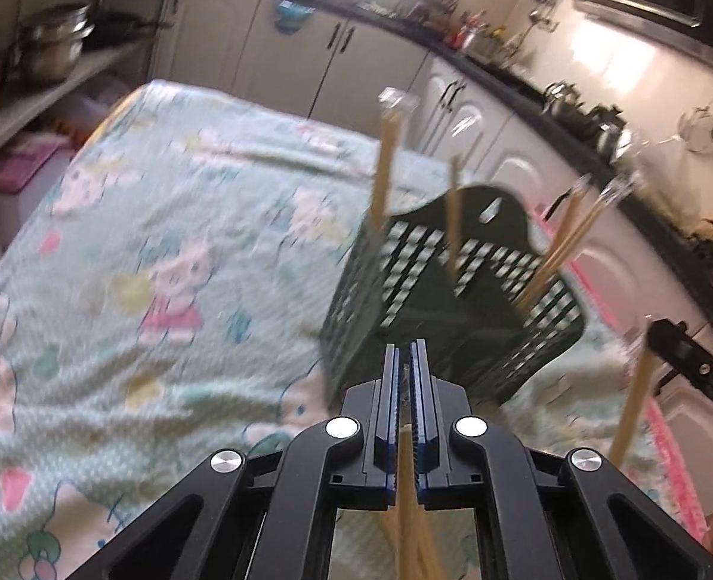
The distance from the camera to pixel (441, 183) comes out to 24 inches.
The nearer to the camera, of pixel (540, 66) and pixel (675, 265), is pixel (675, 265).
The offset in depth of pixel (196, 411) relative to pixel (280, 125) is -13 inches.
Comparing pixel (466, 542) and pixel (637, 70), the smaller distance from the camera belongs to pixel (466, 542).
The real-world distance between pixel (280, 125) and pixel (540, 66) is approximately 65 inches.
